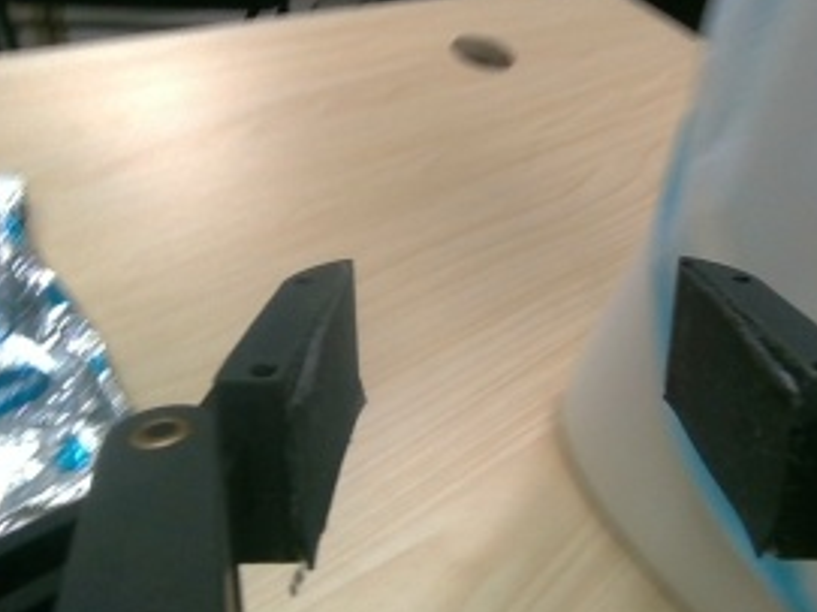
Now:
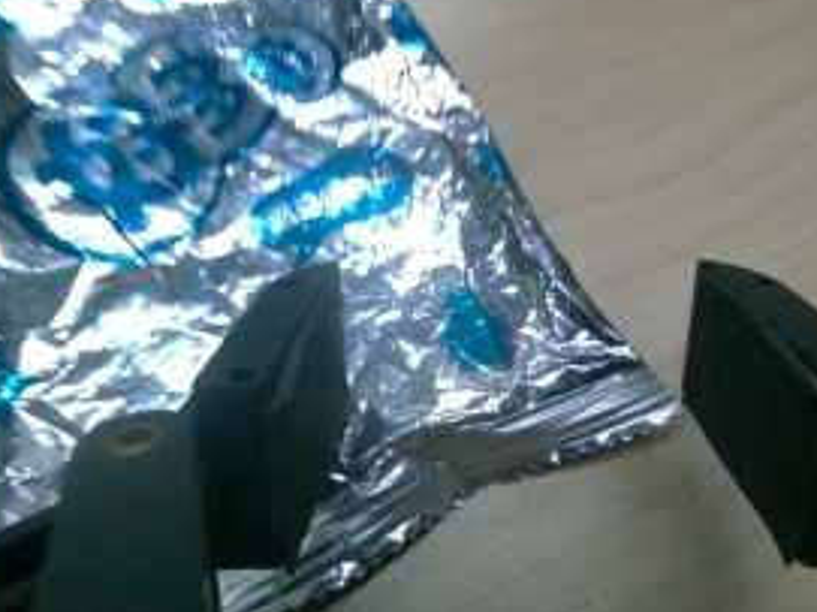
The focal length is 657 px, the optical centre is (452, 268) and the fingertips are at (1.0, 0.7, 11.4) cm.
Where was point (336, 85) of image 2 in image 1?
[8, 335]
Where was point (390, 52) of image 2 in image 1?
[45, 311]
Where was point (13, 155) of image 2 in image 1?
out of view
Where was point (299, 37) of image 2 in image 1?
out of view
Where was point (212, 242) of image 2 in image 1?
out of view
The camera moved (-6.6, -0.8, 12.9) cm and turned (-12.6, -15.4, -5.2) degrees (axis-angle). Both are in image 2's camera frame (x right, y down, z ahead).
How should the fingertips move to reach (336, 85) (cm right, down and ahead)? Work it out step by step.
Match in image 1: (8, 335)
Lens distortion: small
Without the rotation = (8, 335) rotated by (12.6, 15.4, 5.2) degrees = (231, 162)
Shift in x = 231 - 336 = -105 px
Pixels from centre = 231 - 452 = -221 px
Depth = (focal length * move right - pixels from centre * move ahead) / shift = (657 * (-6.6) - (-221) * 12.9) / (-105) = (-4336.2 - (-2850.9)) / (-105) = -1485.3 / (-105) = 14.1 cm
Right of the camera = (x - centre x) * depth / focal length = (336 - 452) * 14.1 / 657 = -2.5 cm
Down from the camera = (y - centre y) * depth / focal length = (85 - 268) * 14.1 / 657 = -3.9 cm
From the fingertips = (right, down, depth) - fingertips = (-2.5, -3.9, 14.1) - (1.0, 0.7, 11.4) = (-3.5, -4.6, 2.7) cm
Between the fingers? no
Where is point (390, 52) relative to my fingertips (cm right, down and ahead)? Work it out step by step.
Match in image 1: (45, 311)
Lens distortion: small
Without the rotation = (45, 311) rotated by (12.6, 15.4, 5.2) degrees = (260, 142)
Shift in x = 260 - 390 = -130 px
Pixels from centre = 260 - 452 = -192 px
Depth = (focal length * move right - pixels from centre * move ahead) / shift = (657 * (-6.6) - (-192) * 12.9) / (-130) = (-4336.2 - (-2476.8)) / (-130) = -1859.4 / (-130) = 14.3 cm
Right of the camera = (x - centre x) * depth / focal length = (390 - 452) * 14.3 / 657 = -1.3 cm
Down from the camera = (y - centre y) * depth / focal length = (52 - 268) * 14.3 / 657 = -4.7 cm
From the fingertips = (right, down, depth) - fingertips = (-1.3, -4.7, 14.3) - (1.0, 0.7, 11.4) = (-2.3, -5.4, 2.9) cm
Between the fingers? no
